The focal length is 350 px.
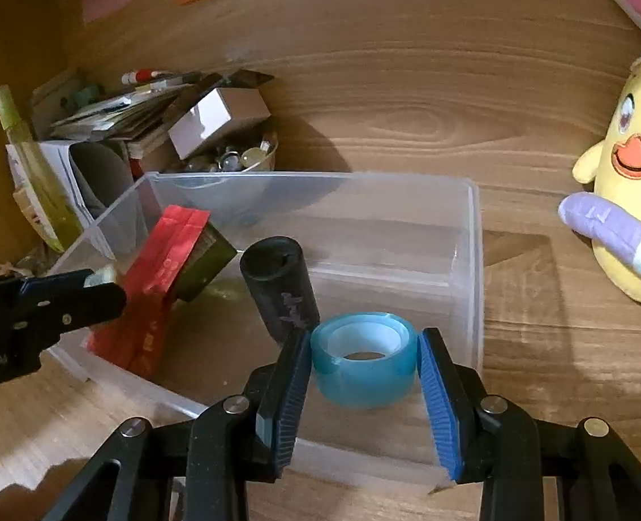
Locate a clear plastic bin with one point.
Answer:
(472,273)

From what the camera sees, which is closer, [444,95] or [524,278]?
[524,278]

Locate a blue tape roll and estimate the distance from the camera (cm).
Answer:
(364,364), 10.7 cm

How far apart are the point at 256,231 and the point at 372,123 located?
148 mm

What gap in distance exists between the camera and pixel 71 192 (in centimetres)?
27.5

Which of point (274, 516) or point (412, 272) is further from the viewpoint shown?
point (412, 272)

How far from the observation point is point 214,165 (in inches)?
11.58

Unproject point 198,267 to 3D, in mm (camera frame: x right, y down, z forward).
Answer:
(-85, 5, 233)

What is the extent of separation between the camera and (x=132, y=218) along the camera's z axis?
0.827ft

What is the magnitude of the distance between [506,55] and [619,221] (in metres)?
0.167

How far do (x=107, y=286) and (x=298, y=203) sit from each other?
13.4 centimetres

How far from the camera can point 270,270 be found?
131mm

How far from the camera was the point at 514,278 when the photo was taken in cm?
22.0

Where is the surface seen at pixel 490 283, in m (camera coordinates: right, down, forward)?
(0.117, 0.016, 0.221)

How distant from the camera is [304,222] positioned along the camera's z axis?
0.245 m

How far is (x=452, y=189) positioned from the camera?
188 millimetres

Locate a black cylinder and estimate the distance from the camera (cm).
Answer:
(280,287), 13.1 cm

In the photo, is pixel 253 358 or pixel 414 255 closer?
pixel 253 358

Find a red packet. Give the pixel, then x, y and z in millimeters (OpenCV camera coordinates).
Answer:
(163, 261), at (-108, 1, 223)

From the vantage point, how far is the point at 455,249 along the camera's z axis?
21.8 centimetres

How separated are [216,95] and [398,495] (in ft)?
1.010
